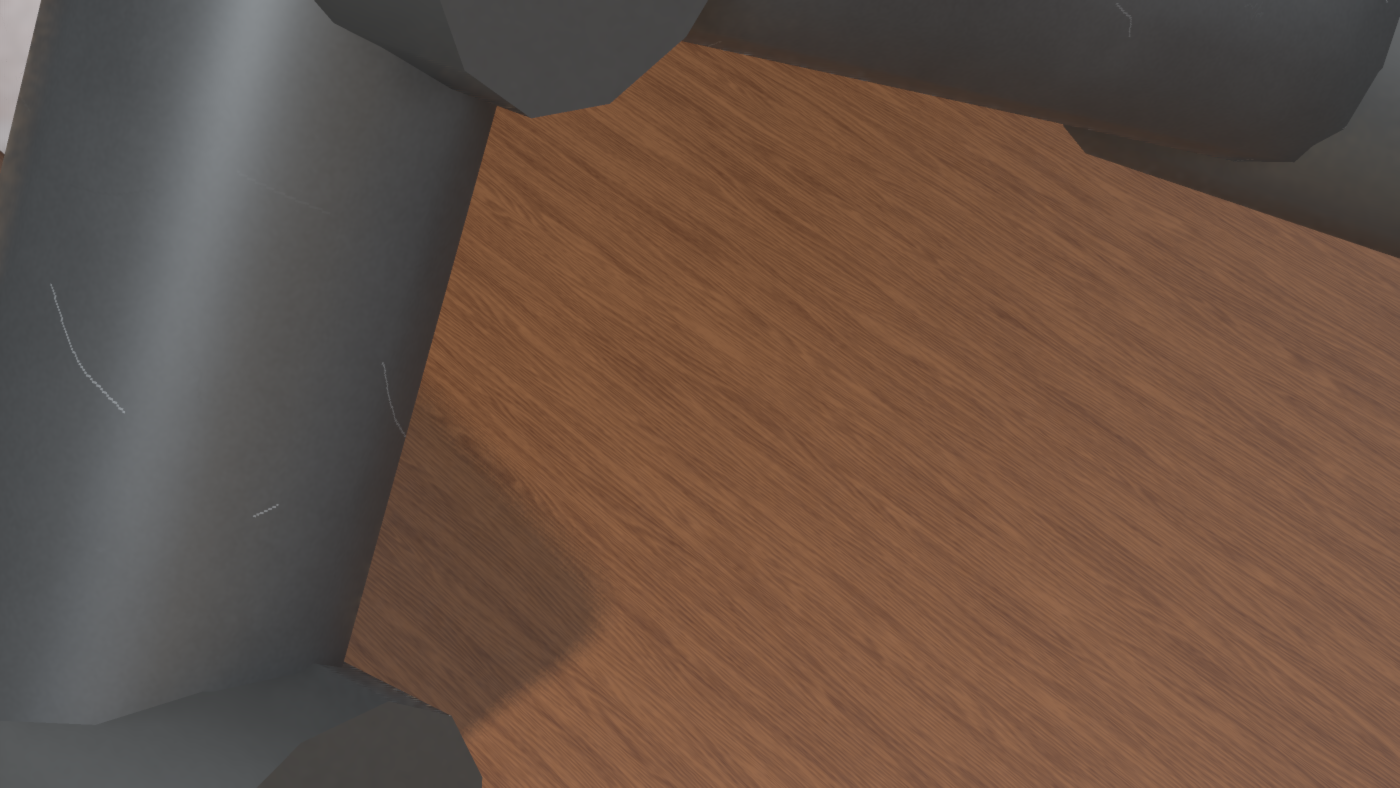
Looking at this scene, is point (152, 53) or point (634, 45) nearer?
point (152, 53)

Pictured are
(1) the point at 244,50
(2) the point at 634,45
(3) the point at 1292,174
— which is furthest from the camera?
(3) the point at 1292,174

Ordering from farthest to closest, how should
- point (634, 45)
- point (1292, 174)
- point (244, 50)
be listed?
point (1292, 174) > point (634, 45) > point (244, 50)

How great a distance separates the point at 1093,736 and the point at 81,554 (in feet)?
4.98

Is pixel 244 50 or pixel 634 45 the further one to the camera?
pixel 634 45

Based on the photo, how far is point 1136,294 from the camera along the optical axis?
213.4 centimetres

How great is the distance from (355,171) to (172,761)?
0.248 feet

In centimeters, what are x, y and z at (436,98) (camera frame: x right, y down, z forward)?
(-3.2, -3.6, 31.3)

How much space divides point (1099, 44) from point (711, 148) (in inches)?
75.69

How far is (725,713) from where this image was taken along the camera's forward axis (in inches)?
71.14

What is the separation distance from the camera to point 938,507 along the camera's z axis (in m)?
1.95

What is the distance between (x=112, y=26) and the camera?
30.5 cm

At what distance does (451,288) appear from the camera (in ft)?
7.15

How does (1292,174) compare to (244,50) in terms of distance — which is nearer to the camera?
(244,50)

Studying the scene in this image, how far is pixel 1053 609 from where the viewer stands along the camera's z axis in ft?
6.13

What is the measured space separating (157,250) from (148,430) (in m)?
0.02

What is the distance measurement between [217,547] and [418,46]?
0.07m

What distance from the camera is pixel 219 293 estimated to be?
307 mm

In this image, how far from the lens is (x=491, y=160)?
7.596 ft

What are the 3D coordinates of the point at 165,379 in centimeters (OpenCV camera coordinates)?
(-6.5, -0.2, 30.9)

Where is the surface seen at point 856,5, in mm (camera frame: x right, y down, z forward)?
(22, -55, 363)

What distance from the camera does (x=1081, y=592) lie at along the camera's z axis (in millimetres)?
1880

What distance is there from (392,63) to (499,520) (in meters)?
1.67
